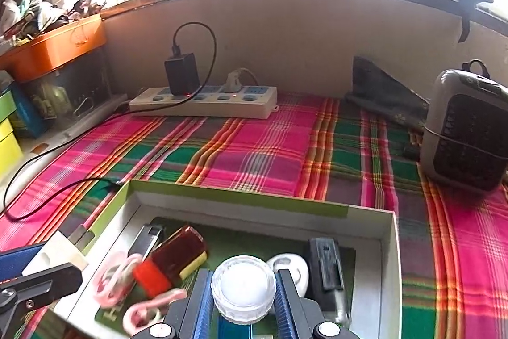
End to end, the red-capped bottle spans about fifty-seven millimetres.
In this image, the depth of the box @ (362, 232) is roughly two hundred nine millimetres.
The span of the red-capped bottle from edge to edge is thirty millimetres.
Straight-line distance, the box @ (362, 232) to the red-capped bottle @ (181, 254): one hundred forty-four millimetres.
